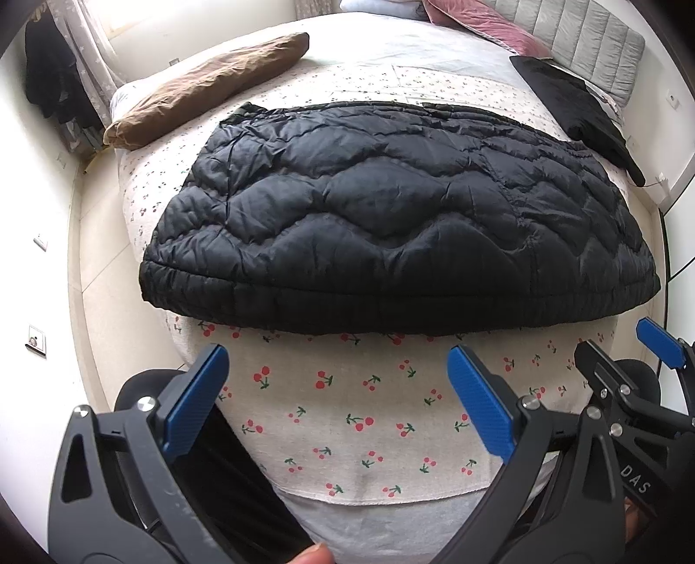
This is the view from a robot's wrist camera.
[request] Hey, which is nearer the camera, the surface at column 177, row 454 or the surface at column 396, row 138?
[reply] the surface at column 177, row 454
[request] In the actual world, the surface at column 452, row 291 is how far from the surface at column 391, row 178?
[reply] 0.090 meters
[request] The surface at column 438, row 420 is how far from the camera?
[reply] 0.157 meters
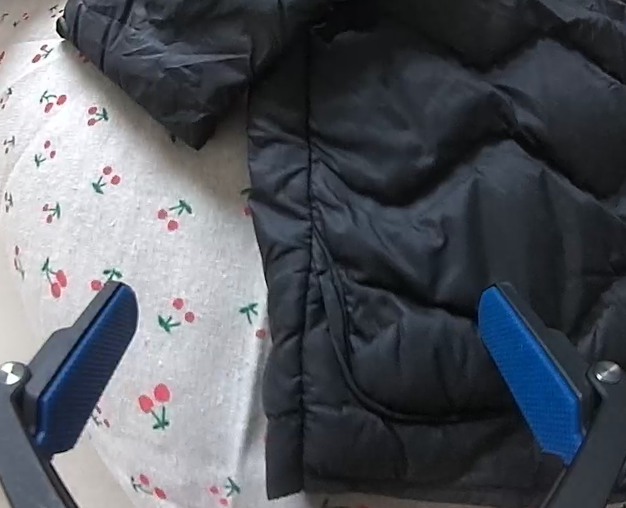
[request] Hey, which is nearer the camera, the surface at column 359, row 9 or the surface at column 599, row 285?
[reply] the surface at column 599, row 285
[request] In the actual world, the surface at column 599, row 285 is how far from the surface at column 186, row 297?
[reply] 0.148 meters
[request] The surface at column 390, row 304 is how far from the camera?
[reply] 0.120 meters
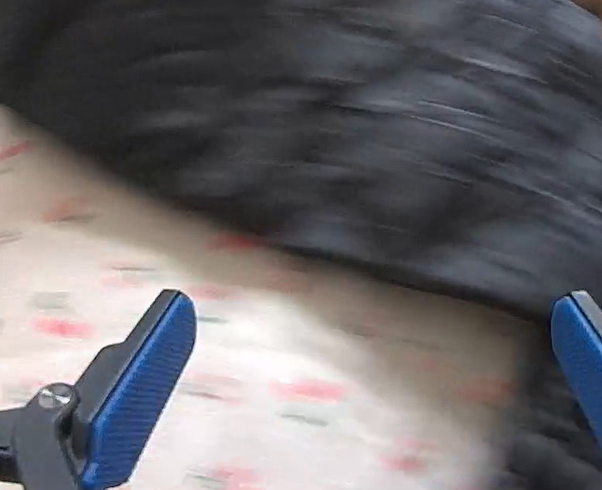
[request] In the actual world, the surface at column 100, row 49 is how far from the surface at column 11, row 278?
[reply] 0.096 meters
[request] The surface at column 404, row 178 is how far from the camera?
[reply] 0.159 meters
